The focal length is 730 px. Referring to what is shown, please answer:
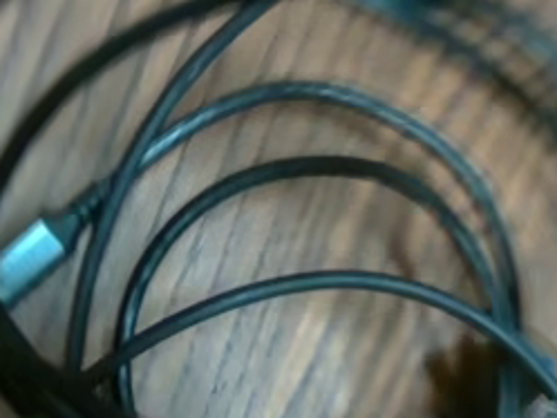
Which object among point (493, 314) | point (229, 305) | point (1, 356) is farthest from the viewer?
point (493, 314)

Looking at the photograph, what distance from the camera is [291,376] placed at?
17.8 centimetres

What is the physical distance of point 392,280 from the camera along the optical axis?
0.182 m

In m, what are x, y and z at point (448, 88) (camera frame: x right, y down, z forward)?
(0.046, -0.033, 0.205)

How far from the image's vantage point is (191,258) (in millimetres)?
175

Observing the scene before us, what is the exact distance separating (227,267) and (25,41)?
7.3cm

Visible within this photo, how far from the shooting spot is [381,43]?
201 mm

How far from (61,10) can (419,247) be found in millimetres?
109

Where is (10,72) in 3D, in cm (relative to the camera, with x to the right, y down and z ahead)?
(-6.4, -3.3, 16.9)

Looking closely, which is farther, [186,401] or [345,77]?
[345,77]

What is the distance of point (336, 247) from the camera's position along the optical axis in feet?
0.614

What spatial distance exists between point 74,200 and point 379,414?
0.092 meters

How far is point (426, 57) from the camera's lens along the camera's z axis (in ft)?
0.672

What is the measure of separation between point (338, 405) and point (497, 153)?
3.24 inches

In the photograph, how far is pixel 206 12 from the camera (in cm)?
18.7

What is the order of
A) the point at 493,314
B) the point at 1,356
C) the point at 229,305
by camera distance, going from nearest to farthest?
the point at 1,356, the point at 229,305, the point at 493,314

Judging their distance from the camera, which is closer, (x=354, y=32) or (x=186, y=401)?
(x=186, y=401)

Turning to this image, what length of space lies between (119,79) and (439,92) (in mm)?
87

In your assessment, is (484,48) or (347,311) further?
(484,48)

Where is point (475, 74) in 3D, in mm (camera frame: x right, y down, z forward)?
(54, -37, 209)

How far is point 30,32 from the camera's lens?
0.173m

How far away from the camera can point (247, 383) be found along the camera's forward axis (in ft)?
0.571

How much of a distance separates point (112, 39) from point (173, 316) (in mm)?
70
